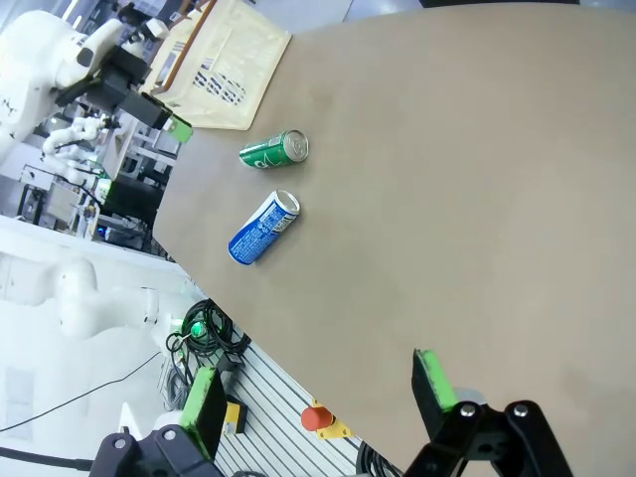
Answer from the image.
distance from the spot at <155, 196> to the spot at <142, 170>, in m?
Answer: Around 0.649 m, point to point.
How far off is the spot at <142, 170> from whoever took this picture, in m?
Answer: Looks like 3.094 m.
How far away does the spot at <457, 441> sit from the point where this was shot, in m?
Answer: 0.099 m or so.
